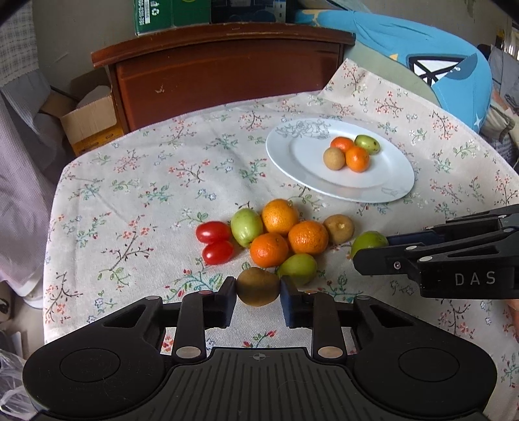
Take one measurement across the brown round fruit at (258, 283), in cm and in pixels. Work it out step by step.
Physical size ≈ 2.5 cm
Endpoints: (258, 267), (258, 306)
Size in the image = 306 - 267 = 39 px
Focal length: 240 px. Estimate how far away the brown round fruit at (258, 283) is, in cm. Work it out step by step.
Distance from the camera = focal length × physical size / size in the image = 240 × 2.5 / 39 = 15.4 cm
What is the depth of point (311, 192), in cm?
26.0
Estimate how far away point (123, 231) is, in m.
0.22
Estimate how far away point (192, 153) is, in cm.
31.1
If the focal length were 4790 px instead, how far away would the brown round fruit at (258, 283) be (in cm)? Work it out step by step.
Distance from the camera = focal length × physical size / size in the image = 4790 × 2.5 / 39 = 307.1 cm
